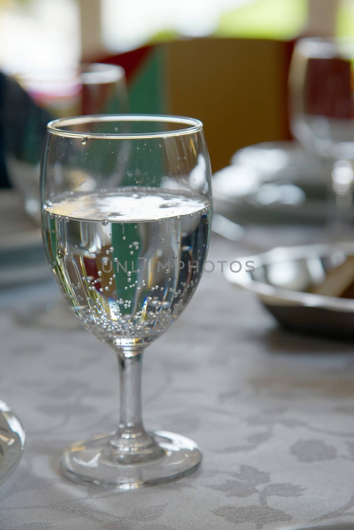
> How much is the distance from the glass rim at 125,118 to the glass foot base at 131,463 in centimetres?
Approximately 15.2 cm.
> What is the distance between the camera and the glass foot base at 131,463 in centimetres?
Approximately 45.7 cm.
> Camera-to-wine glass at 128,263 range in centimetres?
Approximately 44.1 cm.
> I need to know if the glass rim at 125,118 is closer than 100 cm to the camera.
Yes.
